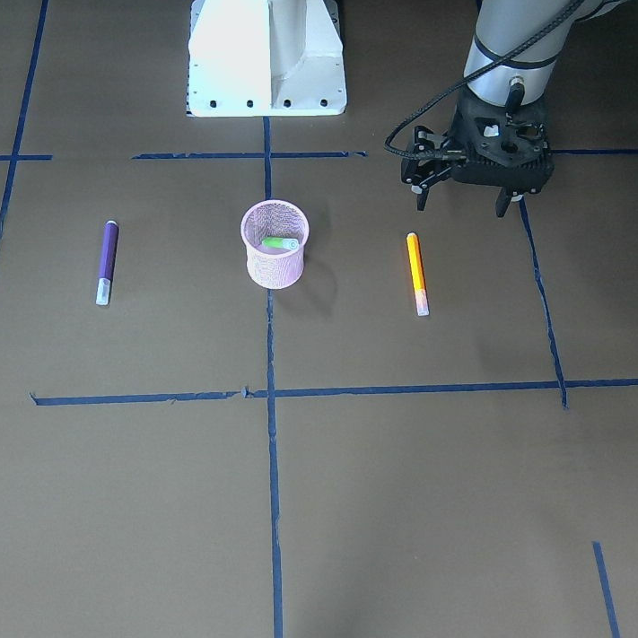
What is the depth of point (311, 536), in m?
0.762
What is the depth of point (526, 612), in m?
0.740
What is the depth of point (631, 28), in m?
1.149
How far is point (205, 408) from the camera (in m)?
0.822
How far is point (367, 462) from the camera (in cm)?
80.3
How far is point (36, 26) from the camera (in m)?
1.086
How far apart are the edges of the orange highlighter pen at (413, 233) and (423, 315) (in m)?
0.132
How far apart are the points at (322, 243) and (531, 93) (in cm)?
43.7
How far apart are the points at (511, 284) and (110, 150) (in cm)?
66.0
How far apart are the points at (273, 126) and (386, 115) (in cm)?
19.3
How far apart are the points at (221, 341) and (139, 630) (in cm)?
36.7
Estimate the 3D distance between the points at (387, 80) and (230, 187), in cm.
35.0
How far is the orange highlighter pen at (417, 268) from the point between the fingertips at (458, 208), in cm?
20.2
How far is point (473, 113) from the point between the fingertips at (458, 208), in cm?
17.5
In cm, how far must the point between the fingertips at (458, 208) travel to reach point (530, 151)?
18.8
